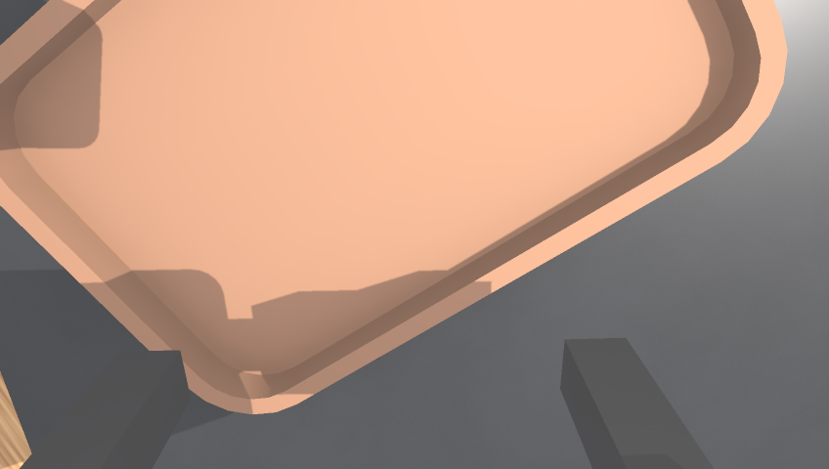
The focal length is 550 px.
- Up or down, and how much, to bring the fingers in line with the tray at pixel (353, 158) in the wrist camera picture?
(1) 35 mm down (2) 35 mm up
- (2) 35 mm up
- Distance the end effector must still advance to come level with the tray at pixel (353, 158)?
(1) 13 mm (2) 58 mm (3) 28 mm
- (2) 58 mm
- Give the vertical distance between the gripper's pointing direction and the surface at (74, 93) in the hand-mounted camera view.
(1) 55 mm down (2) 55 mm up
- (2) 55 mm up
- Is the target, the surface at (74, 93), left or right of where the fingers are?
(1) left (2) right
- (1) left
